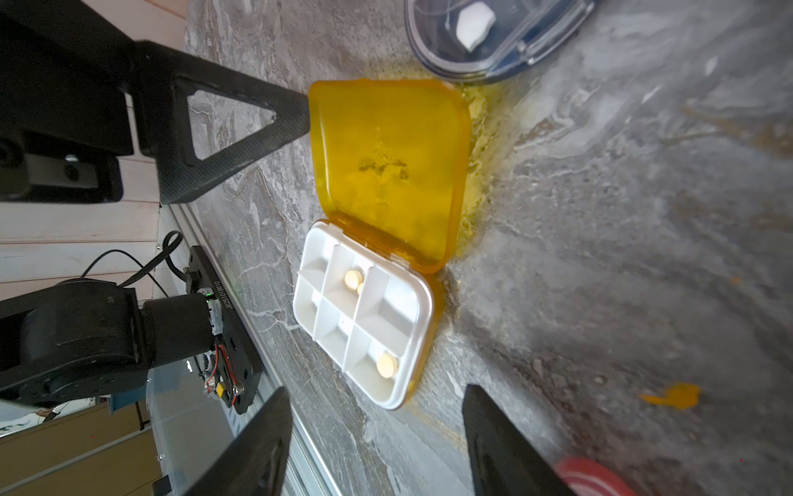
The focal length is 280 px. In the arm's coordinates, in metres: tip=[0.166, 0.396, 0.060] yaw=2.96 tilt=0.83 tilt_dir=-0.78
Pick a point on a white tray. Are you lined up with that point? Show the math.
White tray: at (362, 326)
Spot straight below the gripper: (449, 358)
Gap right in the image ≈ -0.040 m
Gap up in the image ≈ 0.009 m
Image right, in the arm's axes = (cos(yaw), sin(yaw)) = (cos(2.96), sin(2.96)) = (-0.984, 0.181)
Image up, in the arm's axes = (-sin(yaw), cos(yaw)) = (-0.181, -0.984)
Move = gap right · image right + gap up · image up = -0.040 · (-0.984, 0.181) + 0.009 · (-0.181, -0.984) = (0.038, -0.016) m
New position = tip + move = (0.166, 0.396) + (0.038, -0.016) = (0.204, 0.380) m
Distance to move = √(0.038² + (-0.016)²) = 0.041 m
Lined up (within 0.02 m)? 0.041 ≥ 0.02, so no
